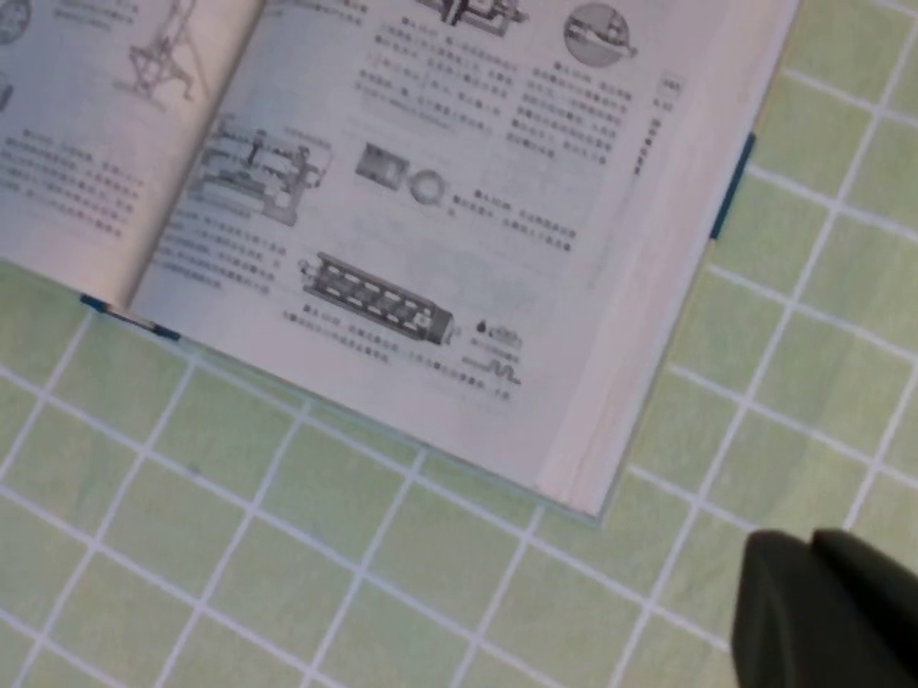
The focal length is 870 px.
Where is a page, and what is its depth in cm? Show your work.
Position in the image: (396, 232)
Edge pixels: (236, 76), (626, 243)
Size in the image = √((626 - 236)² + (243 - 76)²) = 424 px
Real size ≈ 16.4 cm
Distance = focal length × real size / size in the image = 870 × 16.4 / 424 = 33.7 cm
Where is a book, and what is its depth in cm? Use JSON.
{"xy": [438, 211], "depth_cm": 33.0}
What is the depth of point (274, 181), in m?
0.337
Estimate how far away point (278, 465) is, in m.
0.342
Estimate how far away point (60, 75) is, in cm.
33.5
